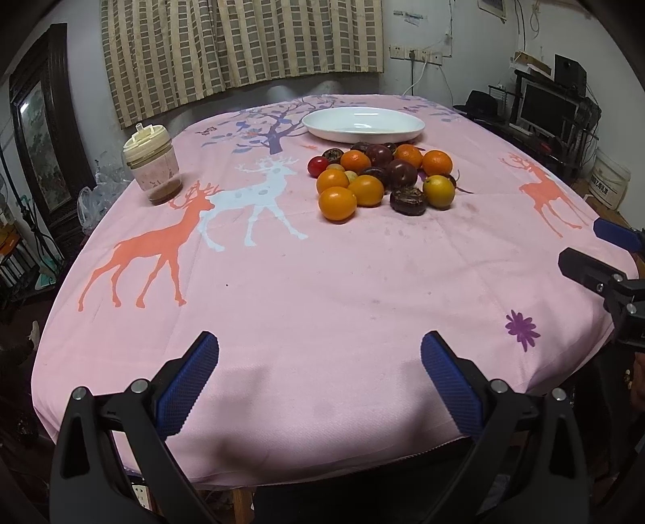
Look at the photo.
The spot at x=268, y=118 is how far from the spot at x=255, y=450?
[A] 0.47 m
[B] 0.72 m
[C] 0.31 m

B

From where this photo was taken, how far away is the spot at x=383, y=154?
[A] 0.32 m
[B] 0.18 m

A

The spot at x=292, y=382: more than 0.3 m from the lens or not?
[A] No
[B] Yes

A

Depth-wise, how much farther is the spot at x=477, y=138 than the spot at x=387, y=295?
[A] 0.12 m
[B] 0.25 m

B

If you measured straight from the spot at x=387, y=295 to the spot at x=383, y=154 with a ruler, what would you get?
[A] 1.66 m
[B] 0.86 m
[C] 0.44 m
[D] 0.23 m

D

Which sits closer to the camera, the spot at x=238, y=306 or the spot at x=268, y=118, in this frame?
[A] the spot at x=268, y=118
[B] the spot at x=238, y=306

B

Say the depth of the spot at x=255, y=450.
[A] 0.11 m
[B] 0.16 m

A

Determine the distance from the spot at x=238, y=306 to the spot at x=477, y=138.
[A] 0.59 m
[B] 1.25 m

A

